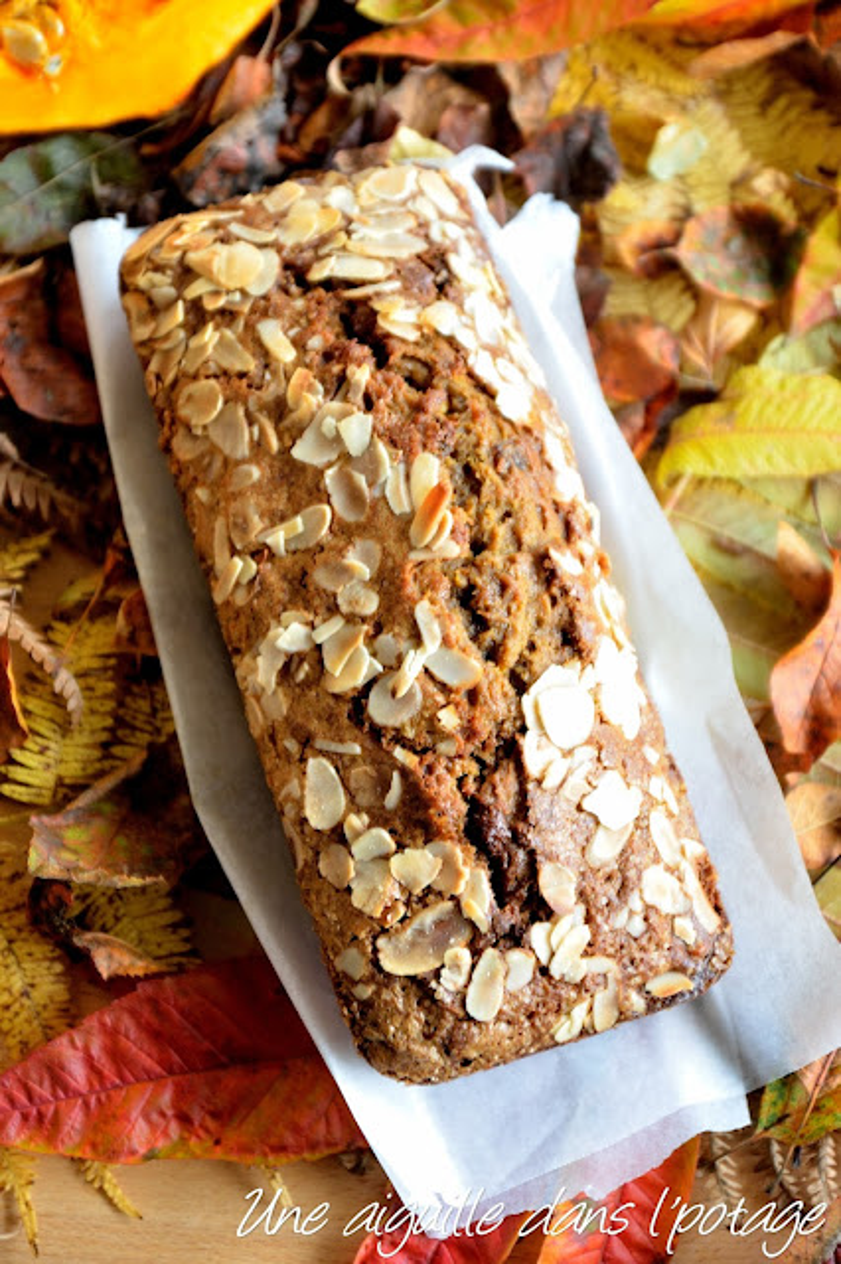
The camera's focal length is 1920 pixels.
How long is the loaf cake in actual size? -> About 9.2 inches
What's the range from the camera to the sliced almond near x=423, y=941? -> About 19.3 inches
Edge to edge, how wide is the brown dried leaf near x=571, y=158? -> About 1.2 inches
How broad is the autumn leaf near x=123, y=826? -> About 1.3 inches
